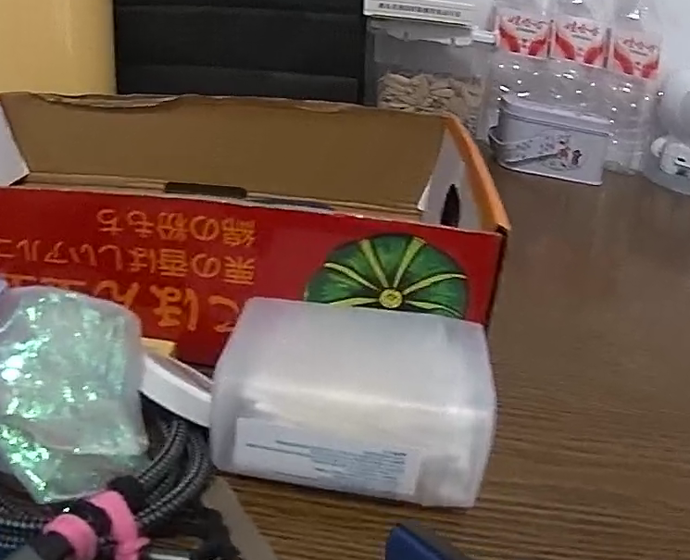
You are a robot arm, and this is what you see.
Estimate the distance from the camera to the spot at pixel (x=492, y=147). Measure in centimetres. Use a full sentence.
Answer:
The estimated depth of the spot at pixel (x=492, y=147) from the camera is 66.5 centimeters.
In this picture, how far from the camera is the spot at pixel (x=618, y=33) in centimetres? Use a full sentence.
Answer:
The spot at pixel (x=618, y=33) has a depth from the camera of 65.7 centimeters.
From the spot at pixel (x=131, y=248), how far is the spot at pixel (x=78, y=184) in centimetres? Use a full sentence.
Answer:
distance from the spot at pixel (x=131, y=248) to the spot at pixel (x=78, y=184) is roughly 26.0 centimeters
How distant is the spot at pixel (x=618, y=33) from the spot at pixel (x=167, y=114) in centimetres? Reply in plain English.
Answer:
Straight-line distance, the spot at pixel (x=167, y=114) to the spot at pixel (x=618, y=33): 48.5 centimeters.
